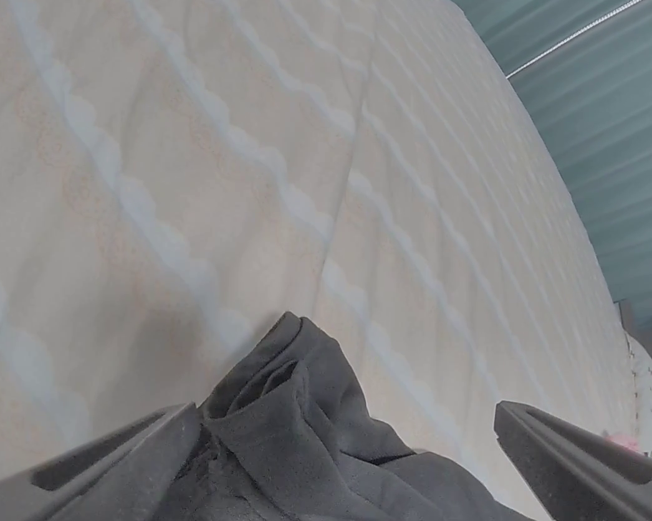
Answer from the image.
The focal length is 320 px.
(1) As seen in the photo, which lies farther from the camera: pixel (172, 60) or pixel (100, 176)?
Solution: Pixel (172, 60).
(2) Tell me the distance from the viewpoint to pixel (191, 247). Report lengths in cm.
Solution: 15.3 centimetres.
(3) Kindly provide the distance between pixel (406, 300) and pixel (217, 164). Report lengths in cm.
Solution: 15.8 centimetres.
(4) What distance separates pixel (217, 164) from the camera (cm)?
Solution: 17.6 centimetres.
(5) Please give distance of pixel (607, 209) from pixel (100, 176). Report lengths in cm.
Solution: 178.1 centimetres.
